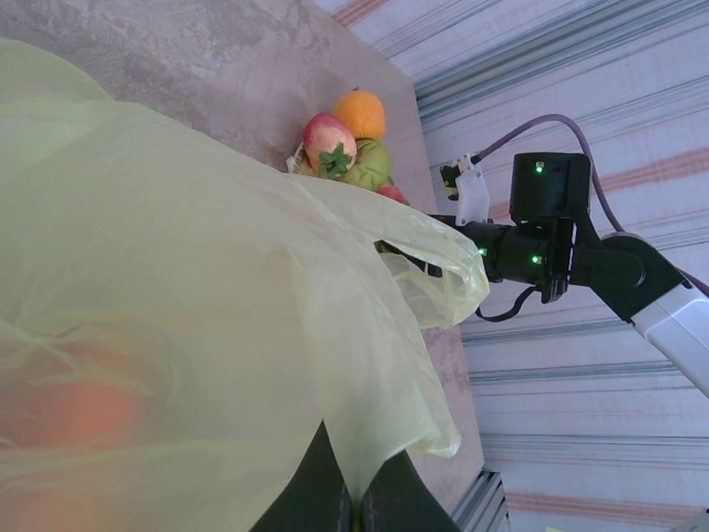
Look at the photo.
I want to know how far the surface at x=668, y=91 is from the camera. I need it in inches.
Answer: Along the camera's viewing axis, the surface at x=668, y=91 is 25.3 in out.
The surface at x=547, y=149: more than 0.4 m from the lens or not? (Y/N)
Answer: Y
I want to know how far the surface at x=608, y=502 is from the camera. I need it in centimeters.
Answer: The distance from the camera to the surface at x=608, y=502 is 70.0 cm.
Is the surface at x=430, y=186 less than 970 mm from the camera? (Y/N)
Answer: Y
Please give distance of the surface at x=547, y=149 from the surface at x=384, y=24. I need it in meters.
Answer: The straight-line distance between the surface at x=547, y=149 and the surface at x=384, y=24 is 0.343 m.
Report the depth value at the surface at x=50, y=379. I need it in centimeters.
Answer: Along the camera's viewing axis, the surface at x=50, y=379 is 23.0 cm out.
